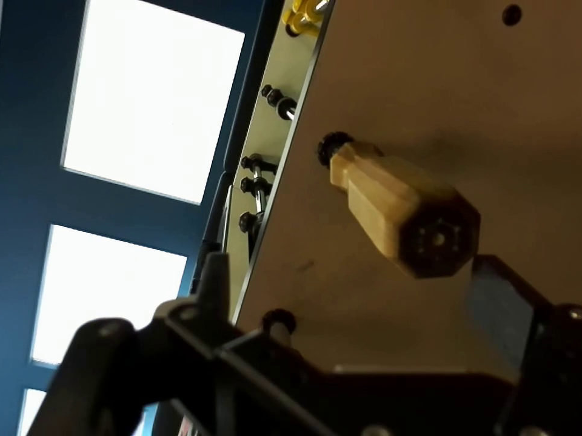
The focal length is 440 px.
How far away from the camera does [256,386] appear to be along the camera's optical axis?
0.083 m

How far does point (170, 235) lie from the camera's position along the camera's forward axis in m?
4.064

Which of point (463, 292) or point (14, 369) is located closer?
point (463, 292)

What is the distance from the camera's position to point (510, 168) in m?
0.345

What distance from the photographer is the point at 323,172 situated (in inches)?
13.25

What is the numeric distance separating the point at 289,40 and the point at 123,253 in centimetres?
348.4

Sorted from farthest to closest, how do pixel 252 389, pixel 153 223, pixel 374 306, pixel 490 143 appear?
1. pixel 153 223
2. pixel 374 306
3. pixel 490 143
4. pixel 252 389

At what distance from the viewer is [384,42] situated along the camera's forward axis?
0.310 m

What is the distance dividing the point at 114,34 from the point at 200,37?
691 mm

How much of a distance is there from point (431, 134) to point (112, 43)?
12.456 ft

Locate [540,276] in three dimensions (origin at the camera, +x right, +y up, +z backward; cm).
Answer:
(20.5, -4.8, -38.0)

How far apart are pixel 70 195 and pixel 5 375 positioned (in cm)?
194.5

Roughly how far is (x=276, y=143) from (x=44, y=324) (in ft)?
13.073

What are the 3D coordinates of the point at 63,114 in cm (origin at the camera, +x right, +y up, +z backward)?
(-189.8, 86.3, -360.7)

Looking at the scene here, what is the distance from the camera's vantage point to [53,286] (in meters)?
4.031

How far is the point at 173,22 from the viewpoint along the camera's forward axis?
356.7 cm

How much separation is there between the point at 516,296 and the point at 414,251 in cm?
3.4

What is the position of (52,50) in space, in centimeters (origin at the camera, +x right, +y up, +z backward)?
(-191.2, 134.5, -346.4)

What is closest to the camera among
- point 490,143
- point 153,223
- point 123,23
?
point 490,143

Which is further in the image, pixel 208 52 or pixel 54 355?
pixel 54 355

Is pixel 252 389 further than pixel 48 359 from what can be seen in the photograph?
No

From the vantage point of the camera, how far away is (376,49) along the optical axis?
31.1 centimetres

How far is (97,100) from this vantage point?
3.623 metres
